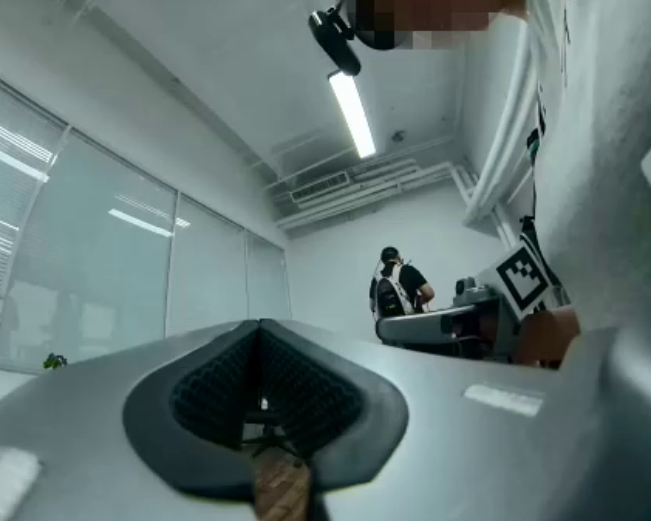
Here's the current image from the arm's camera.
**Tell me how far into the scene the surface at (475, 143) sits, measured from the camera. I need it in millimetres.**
Around 2694 millimetres

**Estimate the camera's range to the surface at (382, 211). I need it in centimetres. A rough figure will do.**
Around 368 centimetres

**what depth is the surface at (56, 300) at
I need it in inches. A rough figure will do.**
Around 30 inches

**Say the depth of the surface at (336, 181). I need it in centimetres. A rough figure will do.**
Around 323 centimetres

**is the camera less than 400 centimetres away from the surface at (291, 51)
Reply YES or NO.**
YES

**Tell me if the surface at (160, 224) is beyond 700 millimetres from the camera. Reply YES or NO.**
YES

